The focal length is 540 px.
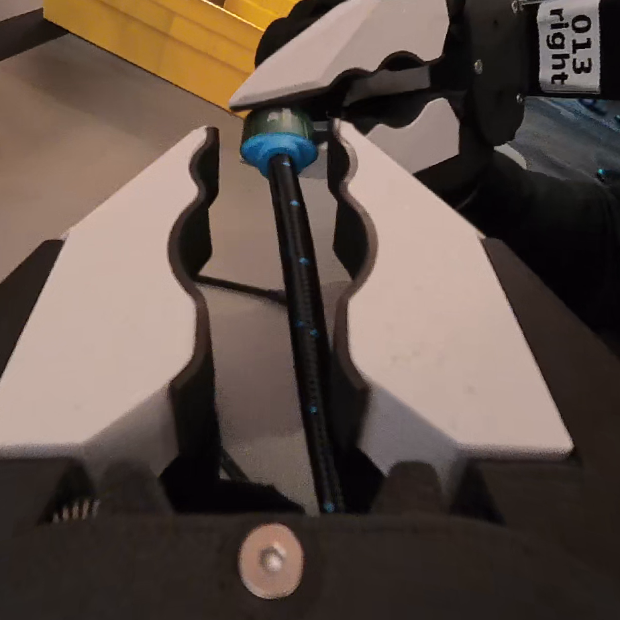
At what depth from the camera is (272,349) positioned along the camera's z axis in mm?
374

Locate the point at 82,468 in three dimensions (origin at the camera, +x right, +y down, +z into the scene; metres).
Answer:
(-0.027, 0.017, 0.067)

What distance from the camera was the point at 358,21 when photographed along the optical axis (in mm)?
156

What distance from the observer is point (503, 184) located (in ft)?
1.281

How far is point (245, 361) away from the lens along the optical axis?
359mm

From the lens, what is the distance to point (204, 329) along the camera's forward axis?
0.079m

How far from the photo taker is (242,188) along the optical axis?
1.516ft

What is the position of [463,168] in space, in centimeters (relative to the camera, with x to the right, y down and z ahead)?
(6.3, -6.0, 21.9)

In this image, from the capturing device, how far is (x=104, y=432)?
2.65 inches

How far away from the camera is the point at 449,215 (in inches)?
3.90

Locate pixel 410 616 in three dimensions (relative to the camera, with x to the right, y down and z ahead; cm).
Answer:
(0.8, 2.4, 5.4)

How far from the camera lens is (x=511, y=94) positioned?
0.748 ft
